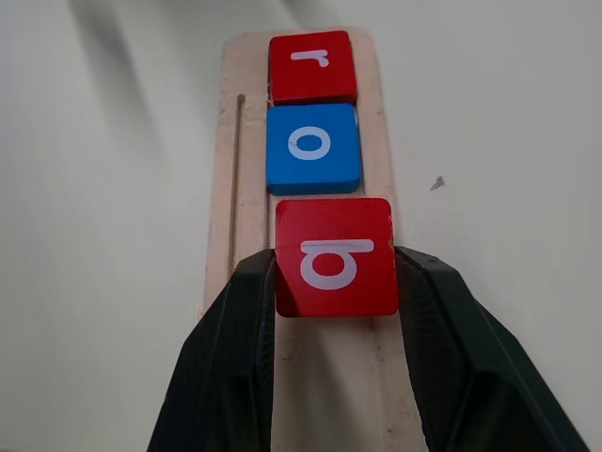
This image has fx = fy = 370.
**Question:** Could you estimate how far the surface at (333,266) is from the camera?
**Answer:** ~0.099 metres

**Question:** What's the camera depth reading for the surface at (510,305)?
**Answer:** ~0.124 metres

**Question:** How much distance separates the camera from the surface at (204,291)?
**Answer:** ~0.128 metres

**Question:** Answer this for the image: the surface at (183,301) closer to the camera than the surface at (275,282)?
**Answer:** no

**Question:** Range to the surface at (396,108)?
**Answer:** ~0.148 metres

